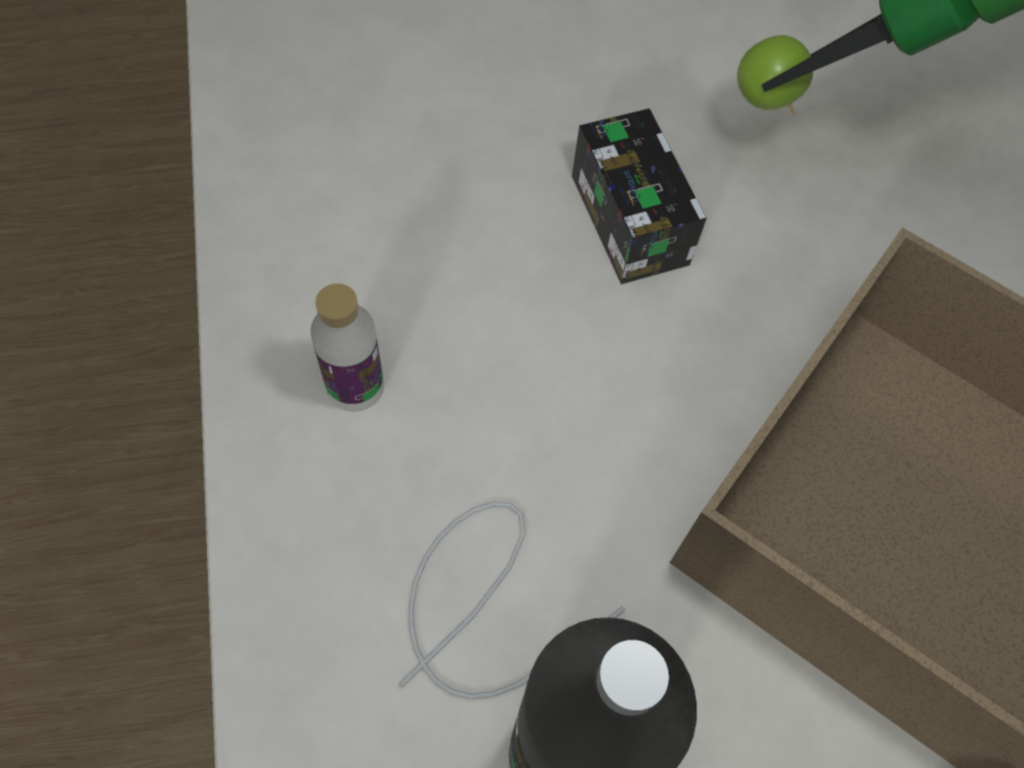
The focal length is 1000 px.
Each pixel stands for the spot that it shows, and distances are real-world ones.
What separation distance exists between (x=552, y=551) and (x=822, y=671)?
221 mm

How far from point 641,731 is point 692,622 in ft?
1.025

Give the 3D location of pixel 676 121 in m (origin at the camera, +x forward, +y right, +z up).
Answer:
(0.985, 0.162, 0.259)

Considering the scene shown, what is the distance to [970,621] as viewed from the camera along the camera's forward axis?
769 mm

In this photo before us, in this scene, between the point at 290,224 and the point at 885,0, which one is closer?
the point at 885,0

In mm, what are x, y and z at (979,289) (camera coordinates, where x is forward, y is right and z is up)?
(777, 364, 74)

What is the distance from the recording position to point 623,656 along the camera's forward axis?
44.2 centimetres

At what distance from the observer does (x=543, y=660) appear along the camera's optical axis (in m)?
0.510

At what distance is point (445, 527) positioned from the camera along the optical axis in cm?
78.9

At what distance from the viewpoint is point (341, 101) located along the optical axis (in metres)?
0.979

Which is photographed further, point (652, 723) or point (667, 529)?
point (667, 529)

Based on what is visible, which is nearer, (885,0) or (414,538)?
(885,0)

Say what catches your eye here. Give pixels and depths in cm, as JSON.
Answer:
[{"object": "box", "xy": [637, 195], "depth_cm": 85.1}]

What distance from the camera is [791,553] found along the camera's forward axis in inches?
31.01

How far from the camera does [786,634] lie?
740 mm

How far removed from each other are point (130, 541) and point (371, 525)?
3.201ft

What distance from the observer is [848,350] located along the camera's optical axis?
2.863ft

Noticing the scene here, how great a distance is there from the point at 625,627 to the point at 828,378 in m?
0.429
